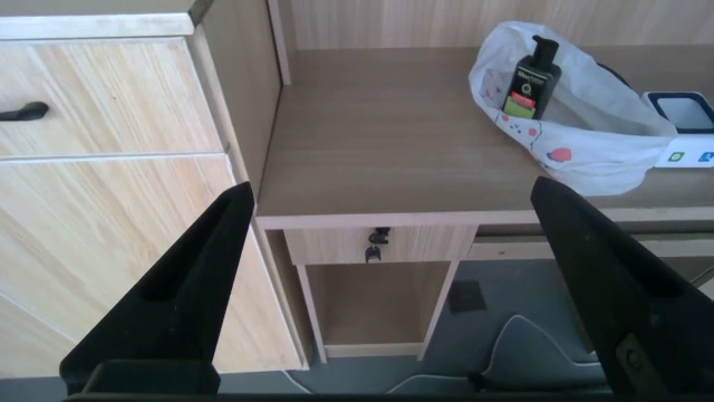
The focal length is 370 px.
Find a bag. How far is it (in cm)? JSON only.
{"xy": [598, 139], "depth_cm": 47.9}
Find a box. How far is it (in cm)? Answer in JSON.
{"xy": [683, 107], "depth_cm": 56.3}
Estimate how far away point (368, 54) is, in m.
0.771
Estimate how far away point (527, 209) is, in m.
0.509
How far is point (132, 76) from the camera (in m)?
0.337
